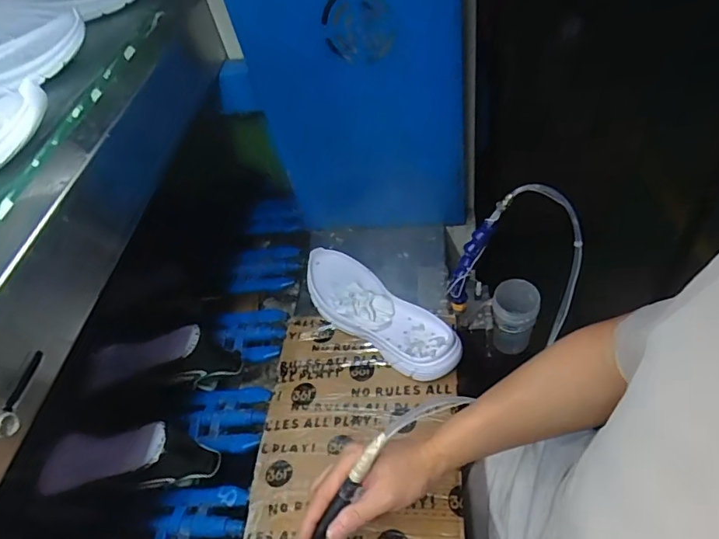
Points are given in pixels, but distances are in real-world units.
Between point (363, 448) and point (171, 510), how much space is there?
335 mm

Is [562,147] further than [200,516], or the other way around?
[562,147]

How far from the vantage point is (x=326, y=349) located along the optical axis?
2.415 feet

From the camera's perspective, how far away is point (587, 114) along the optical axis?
0.791m

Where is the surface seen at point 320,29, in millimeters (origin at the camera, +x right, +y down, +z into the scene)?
(-48, -304, 627)

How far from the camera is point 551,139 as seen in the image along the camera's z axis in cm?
83.0

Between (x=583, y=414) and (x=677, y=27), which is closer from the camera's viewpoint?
(x=583, y=414)

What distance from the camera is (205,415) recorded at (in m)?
0.737

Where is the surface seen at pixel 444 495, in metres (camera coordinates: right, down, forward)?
(0.099, 0.263, 0.563)

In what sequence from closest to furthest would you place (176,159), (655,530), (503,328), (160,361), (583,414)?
(655,530) → (583,414) → (160,361) → (503,328) → (176,159)

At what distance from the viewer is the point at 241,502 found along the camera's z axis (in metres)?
0.642

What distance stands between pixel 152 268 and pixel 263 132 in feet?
0.947

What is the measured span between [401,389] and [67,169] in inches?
17.88

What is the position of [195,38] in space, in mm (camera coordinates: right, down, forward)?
(-235, -334, 726)

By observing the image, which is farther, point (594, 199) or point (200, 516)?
point (594, 199)

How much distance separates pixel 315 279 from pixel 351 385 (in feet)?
0.665

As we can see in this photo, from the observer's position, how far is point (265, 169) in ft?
3.022

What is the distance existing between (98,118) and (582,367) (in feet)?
1.668

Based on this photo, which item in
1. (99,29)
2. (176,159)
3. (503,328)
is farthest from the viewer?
(176,159)

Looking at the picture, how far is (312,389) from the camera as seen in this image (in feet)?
2.261

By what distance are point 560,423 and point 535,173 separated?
581mm

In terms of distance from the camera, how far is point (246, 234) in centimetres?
106.7

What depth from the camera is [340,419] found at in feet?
2.124
